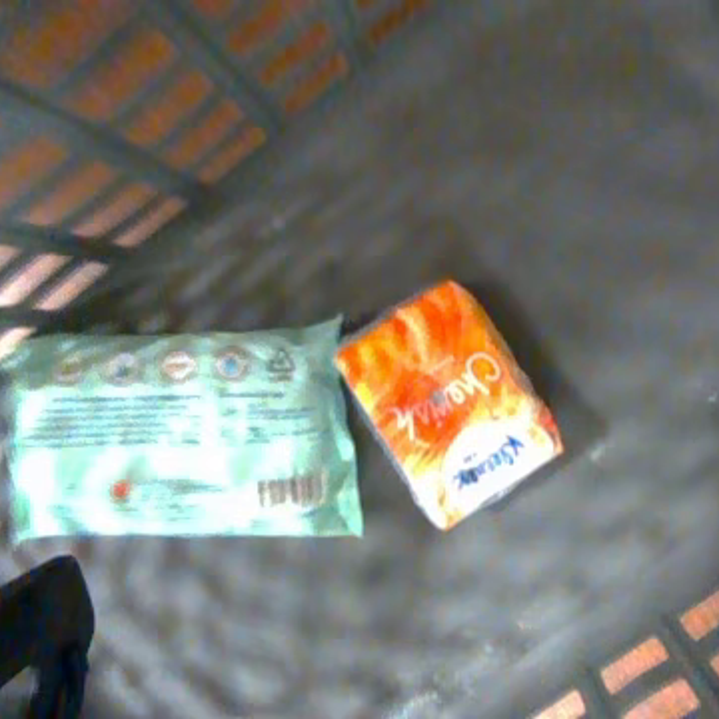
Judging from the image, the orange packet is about 75 millimeters long.
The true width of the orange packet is 53 millimeters.
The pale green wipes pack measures 69 millimeters across.
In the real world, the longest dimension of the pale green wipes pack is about 113 millimeters.
